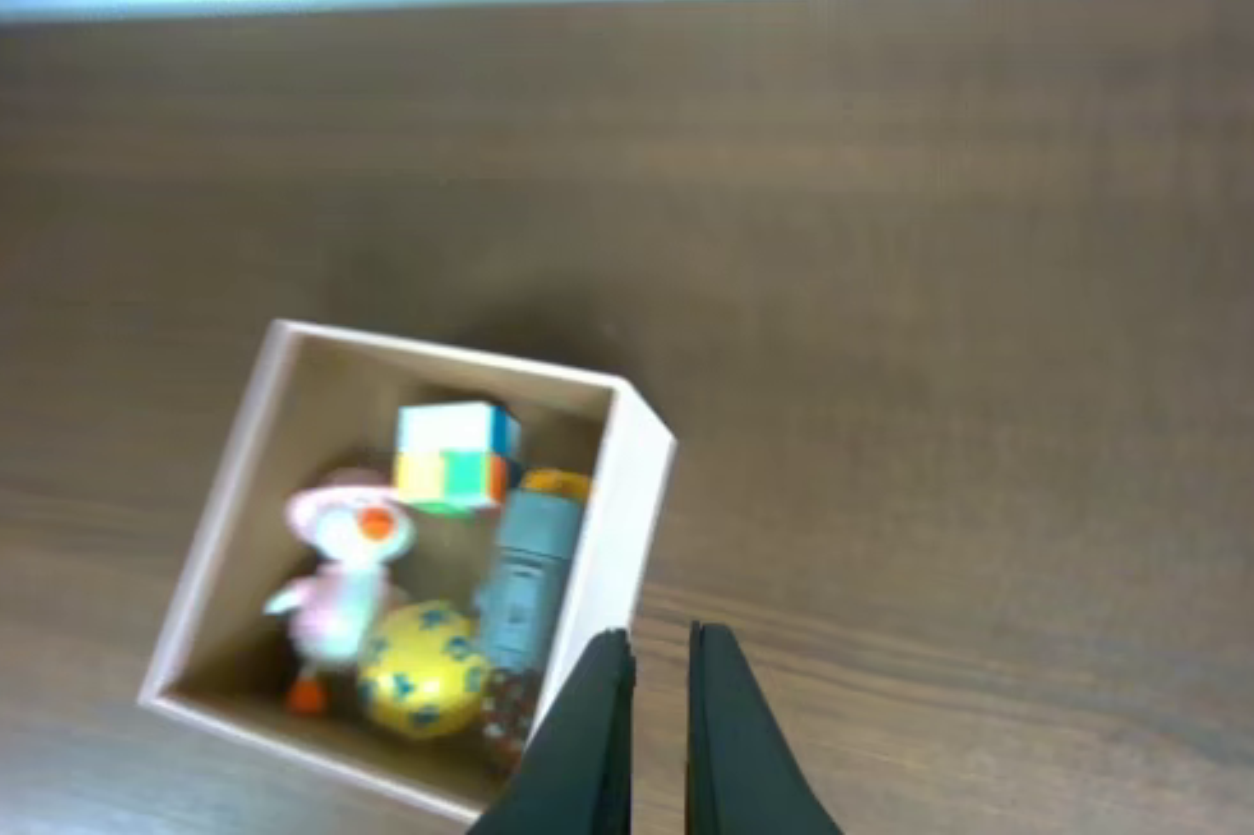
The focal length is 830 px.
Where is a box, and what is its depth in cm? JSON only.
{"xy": [333, 384], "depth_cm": 44.3}
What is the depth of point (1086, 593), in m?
0.385
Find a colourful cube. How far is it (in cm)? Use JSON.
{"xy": [458, 437], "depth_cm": 42.8}
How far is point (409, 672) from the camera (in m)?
0.380
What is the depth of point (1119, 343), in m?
0.416
